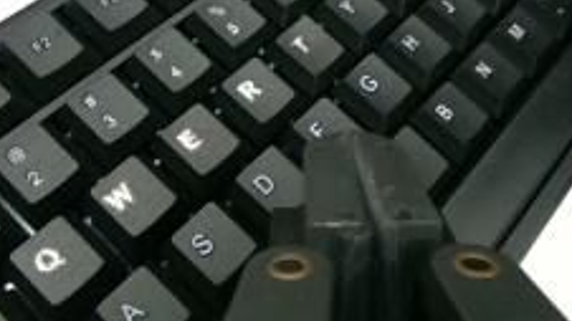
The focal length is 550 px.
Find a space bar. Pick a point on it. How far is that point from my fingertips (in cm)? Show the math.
Where the fingertips would meet: pixel (350, 175), depth ≈ 11.4 cm
Space bar: pixel (494, 193), depth ≈ 13.5 cm
Ahead = object depth - fingertip depth = 13.5 - 11.4 = 2.1 cm
Right of the fingertips ≈ 3.7 cm
Down from the fingertips ≈ 0.6 cm
Straight-line distance = sqrt(ahead^2 + right^2 + down^2) = sqrt(2.1^2 + 3.7^2 + 0.6^2) = 4.3 cm
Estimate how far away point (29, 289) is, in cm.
10.5
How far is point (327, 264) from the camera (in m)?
0.071
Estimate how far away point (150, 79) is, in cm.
12.7
